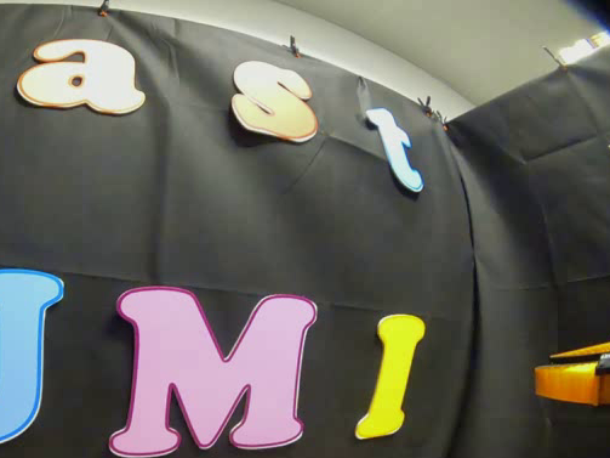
Estimate how far point (249, 95) lies from point (406, 181) in the physical scene. Give it in inches.
approx. 17.6 inches

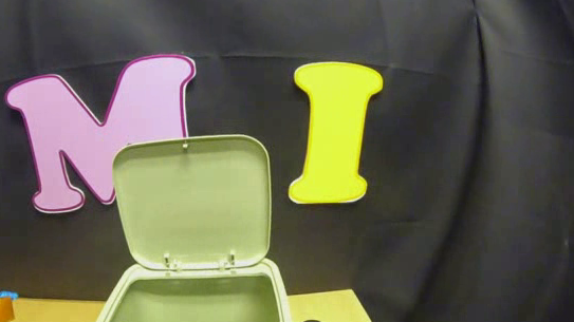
Estimate how far point (78, 168) lies from point (410, 225) in the physical scene. Give it in inches.
approx. 26.7 inches

